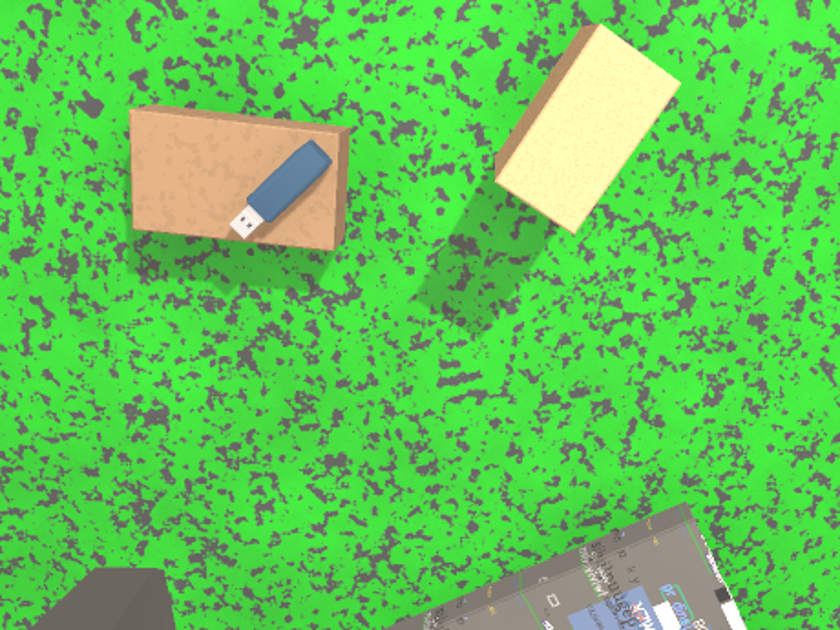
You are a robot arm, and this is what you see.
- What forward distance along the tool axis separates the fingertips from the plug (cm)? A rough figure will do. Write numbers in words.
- Twenty-five centimetres
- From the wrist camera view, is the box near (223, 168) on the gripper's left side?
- Yep
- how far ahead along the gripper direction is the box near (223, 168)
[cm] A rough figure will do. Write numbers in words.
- Twenty-six centimetres
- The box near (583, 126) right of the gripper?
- Yep
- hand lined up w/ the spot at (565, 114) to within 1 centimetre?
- Nope
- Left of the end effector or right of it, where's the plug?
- Left
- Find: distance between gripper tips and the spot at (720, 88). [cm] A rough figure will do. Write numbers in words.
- Thirty centimetres
